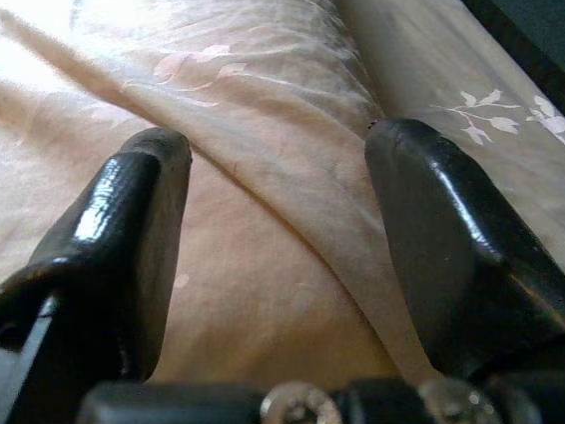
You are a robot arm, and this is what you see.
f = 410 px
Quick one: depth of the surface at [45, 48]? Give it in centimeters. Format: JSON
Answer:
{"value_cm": 22.3}
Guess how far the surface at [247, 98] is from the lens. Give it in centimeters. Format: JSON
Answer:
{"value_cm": 18.0}
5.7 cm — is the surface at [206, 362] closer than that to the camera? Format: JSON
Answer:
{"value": false}
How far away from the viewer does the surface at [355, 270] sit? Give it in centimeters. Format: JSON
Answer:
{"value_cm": 13.1}
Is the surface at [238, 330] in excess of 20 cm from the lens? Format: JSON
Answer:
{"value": false}
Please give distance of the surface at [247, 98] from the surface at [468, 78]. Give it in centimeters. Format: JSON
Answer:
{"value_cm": 31.0}
